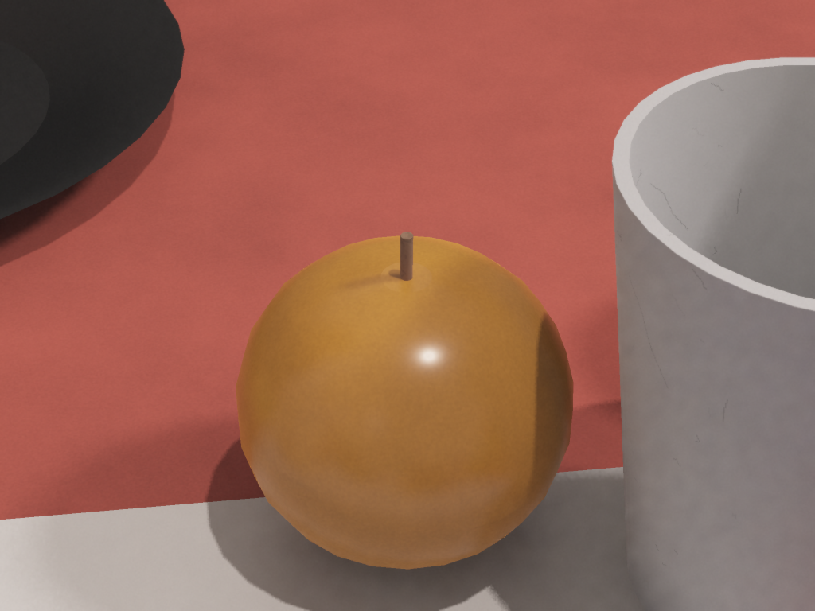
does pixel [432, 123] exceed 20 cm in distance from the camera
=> Yes.
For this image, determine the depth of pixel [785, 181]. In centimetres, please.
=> About 31.4 cm.
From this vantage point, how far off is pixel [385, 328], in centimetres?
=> About 29.6 cm.
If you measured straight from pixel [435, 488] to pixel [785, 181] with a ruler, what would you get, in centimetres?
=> About 9.6 cm.
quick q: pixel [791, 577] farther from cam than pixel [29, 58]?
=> No.
